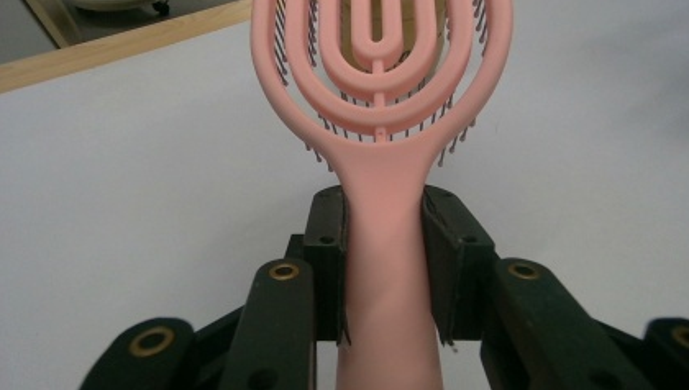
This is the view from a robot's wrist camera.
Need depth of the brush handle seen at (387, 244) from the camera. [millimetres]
Roughly 80 mm from the viewpoint.
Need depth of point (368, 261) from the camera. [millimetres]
Roughly 80 mm from the viewpoint.
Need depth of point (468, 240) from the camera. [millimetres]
Roughly 66 mm from the viewpoint.
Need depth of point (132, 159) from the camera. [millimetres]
Roughly 242 mm from the viewpoint.
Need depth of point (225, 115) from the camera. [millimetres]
Roughly 269 mm from the viewpoint.
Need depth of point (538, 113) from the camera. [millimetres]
Roughly 266 mm from the viewpoint.
